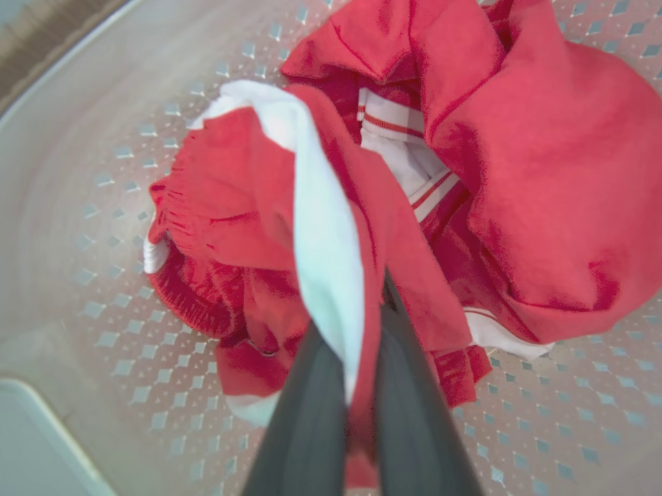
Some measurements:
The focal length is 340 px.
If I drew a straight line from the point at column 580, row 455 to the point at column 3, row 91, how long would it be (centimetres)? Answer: The real-world distance between the point at column 580, row 455 and the point at column 3, row 91 is approximately 23.0cm.
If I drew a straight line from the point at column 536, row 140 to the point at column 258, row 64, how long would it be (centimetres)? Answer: The real-world distance between the point at column 536, row 140 and the point at column 258, row 64 is approximately 11.6cm.
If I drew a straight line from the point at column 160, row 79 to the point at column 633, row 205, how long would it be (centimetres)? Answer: The real-world distance between the point at column 160, row 79 and the point at column 633, row 205 is approximately 17.9cm.
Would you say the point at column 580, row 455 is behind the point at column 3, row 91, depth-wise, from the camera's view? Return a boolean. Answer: True
